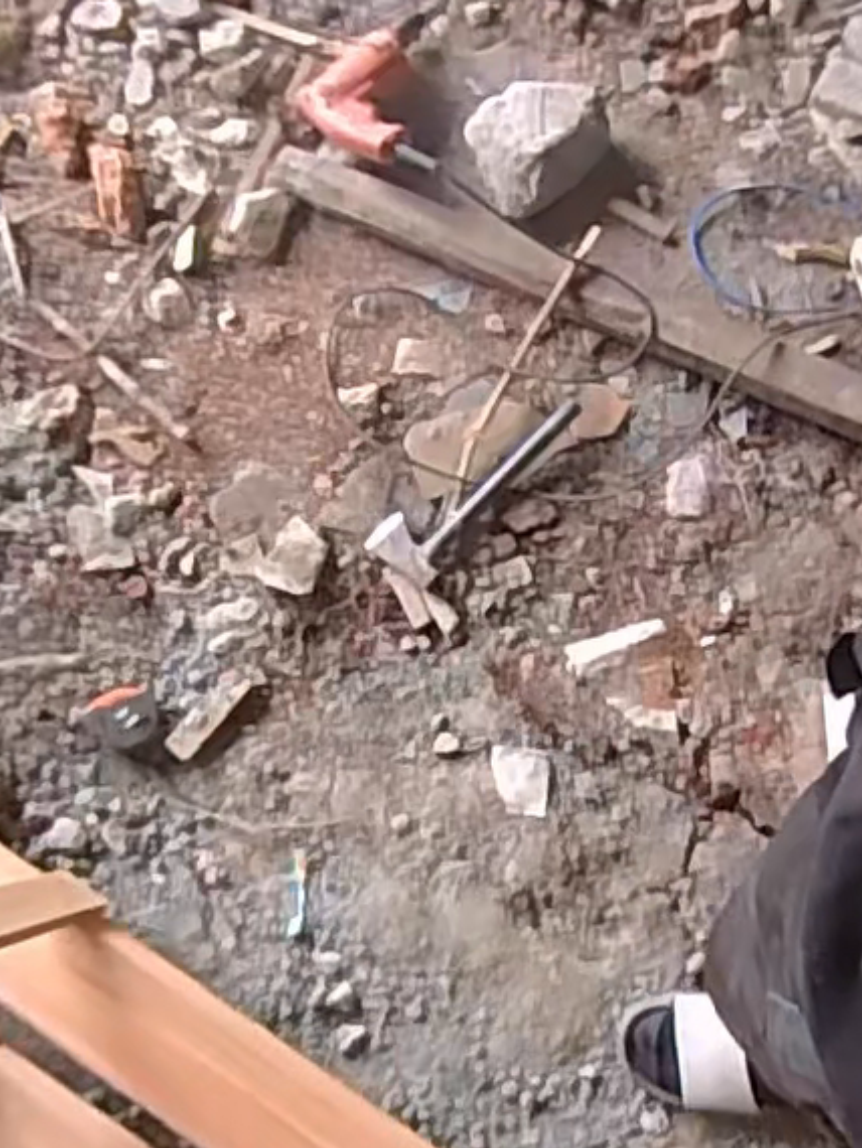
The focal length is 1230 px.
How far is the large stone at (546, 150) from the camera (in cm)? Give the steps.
Edges: (465, 142), (612, 142)
True span across the view: about 17.5 cm
Apparent span = 612 - 465 = 147 px
Distance from the camera = focal length * true span / apparent span = 1230 * 17.5 / 147 = 146.4 cm
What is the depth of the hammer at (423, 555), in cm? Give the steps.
Edges: (570, 400), (410, 581)
True span across the view: about 27.5 cm
Apparent span = sqrt((570 - 410)^2 + (581 - 400)^2) = 242 px
Distance from the camera = focal length * true span / apparent span = 1230 * 27.5 / 242 = 139.8 cm
